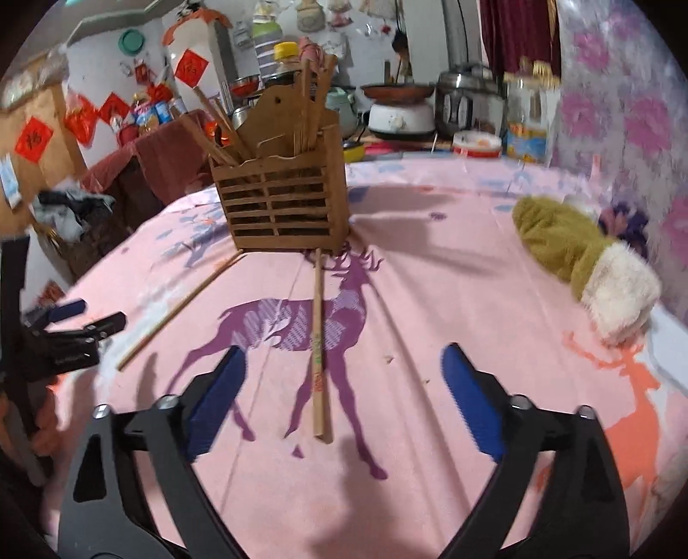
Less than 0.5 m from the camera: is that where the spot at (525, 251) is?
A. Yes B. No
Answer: A.
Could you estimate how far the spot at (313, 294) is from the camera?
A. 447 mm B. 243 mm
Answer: B.
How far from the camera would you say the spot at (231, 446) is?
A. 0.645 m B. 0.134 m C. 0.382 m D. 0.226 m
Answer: B.
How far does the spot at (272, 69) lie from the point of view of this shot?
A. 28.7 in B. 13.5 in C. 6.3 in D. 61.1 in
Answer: D.
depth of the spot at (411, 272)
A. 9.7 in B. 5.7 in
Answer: A.
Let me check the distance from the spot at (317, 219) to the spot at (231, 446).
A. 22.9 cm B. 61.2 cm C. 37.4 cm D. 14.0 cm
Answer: A.
